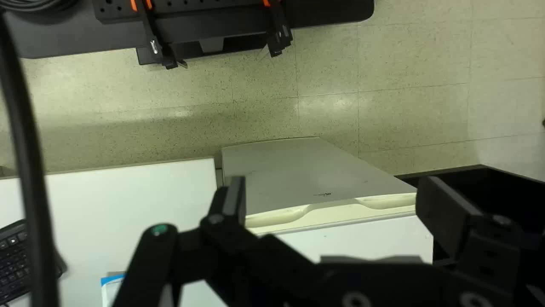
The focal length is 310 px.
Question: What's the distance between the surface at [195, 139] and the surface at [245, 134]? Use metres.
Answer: The distance is about 0.233 metres.

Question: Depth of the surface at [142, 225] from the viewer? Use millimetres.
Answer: 789 millimetres, roughly.

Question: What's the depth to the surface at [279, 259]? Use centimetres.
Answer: Roughly 8.8 centimetres.

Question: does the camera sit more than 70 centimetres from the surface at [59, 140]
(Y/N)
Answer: Y

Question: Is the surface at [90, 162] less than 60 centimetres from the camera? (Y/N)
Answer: N

